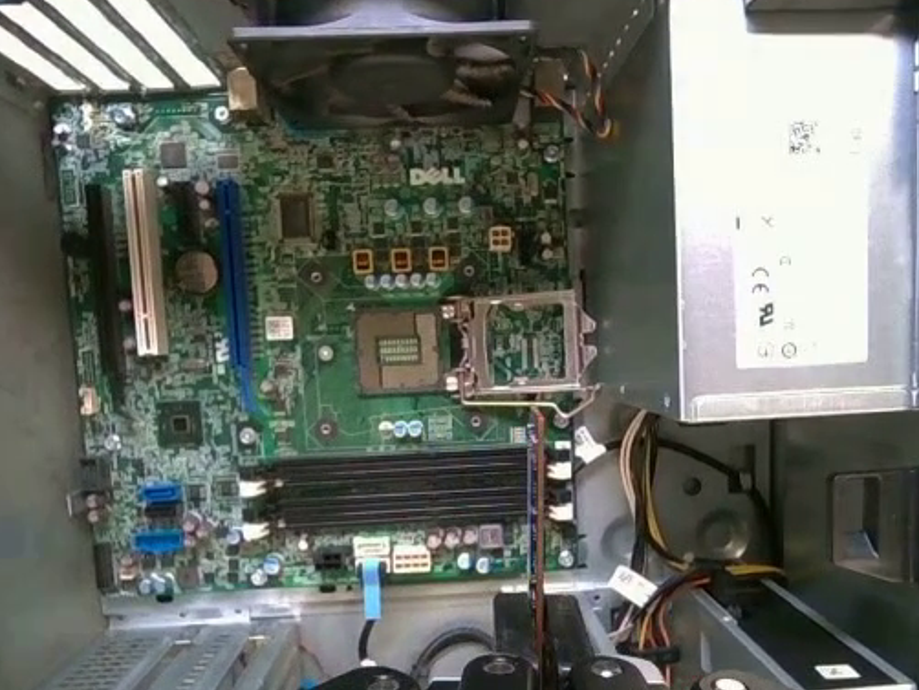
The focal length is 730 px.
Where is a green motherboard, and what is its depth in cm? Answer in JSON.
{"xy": [282, 355], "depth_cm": 35.9}
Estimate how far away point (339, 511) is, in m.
0.363
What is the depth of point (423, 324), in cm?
35.8
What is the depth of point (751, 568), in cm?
35.1
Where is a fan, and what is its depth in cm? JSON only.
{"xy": [370, 46], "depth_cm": 22.5}
